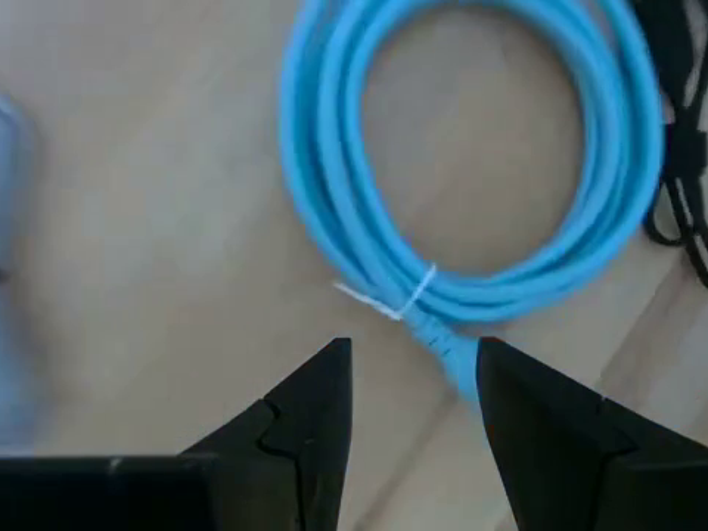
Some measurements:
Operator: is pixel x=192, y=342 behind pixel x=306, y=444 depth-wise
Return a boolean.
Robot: true
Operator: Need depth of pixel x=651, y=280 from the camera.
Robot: About 181 millimetres from the camera.
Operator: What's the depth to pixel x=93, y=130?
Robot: Roughly 151 millimetres.
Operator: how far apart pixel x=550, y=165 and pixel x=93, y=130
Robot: Estimated: 156 millimetres.
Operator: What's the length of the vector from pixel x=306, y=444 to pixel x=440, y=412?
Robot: Somewhere around 118 millimetres.
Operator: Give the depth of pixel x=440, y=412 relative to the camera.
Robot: The camera is 170 millimetres from pixel x=440, y=412.
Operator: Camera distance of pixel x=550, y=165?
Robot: I'd say 174 millimetres.
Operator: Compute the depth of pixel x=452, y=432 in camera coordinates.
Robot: Pixel x=452, y=432 sits about 171 millimetres away.
